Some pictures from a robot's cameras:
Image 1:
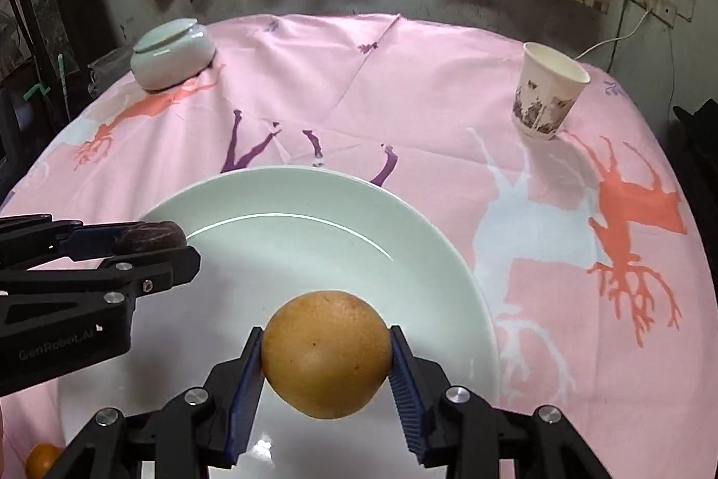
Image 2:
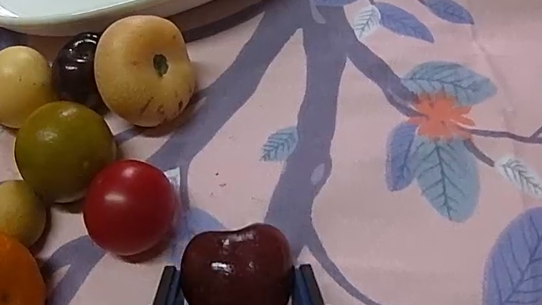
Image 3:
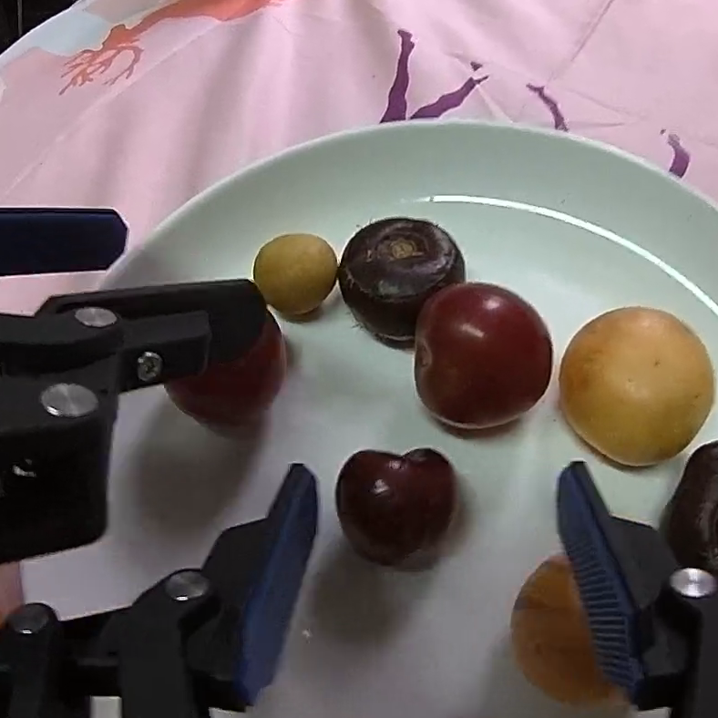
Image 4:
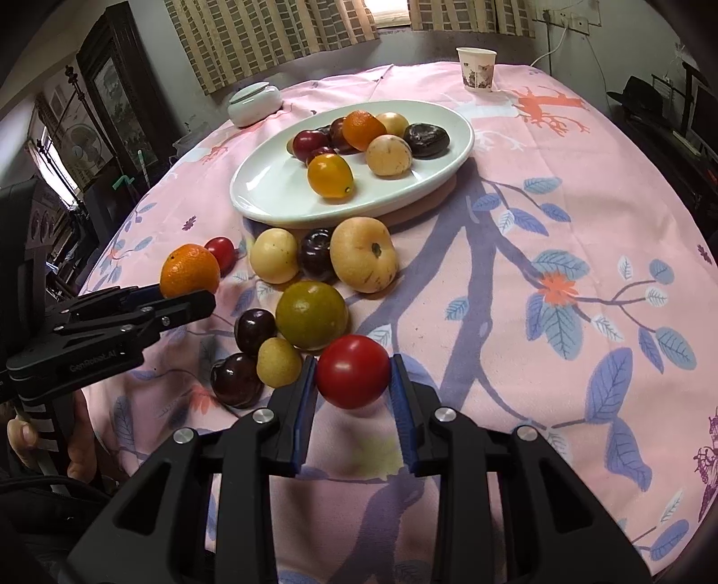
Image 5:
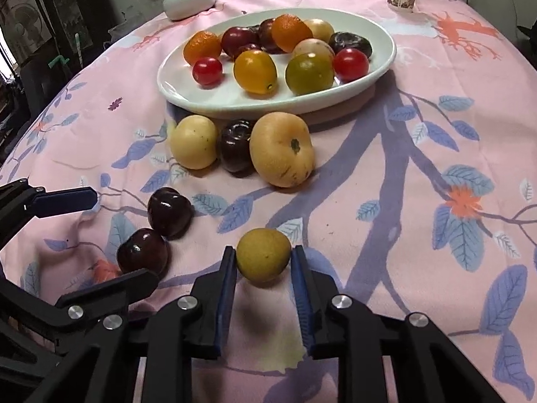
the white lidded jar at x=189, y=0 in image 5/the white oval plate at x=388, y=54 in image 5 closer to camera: white oval plate
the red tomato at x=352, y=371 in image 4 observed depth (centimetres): 10.6
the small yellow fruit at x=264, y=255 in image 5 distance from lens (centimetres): 11.0
